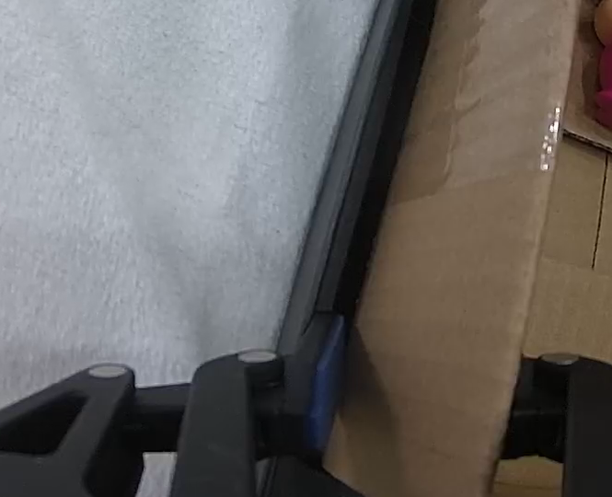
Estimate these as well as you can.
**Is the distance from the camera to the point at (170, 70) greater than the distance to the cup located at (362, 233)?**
Not in this picture.

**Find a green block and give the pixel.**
Green block not visible.

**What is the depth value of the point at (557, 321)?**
Around 197 mm.

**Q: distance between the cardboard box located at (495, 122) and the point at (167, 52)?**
Around 107 mm.

